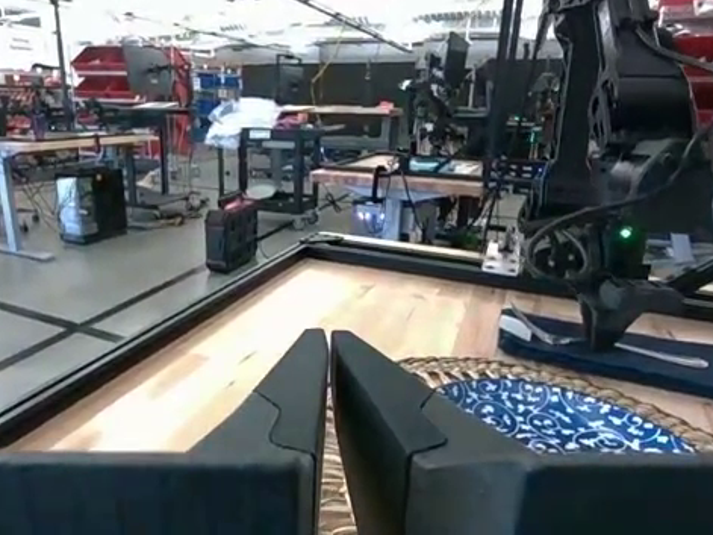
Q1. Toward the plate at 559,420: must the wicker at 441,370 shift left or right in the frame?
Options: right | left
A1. right

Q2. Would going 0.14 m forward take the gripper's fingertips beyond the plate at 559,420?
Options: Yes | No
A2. No

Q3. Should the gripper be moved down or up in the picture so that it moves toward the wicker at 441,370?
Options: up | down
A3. down

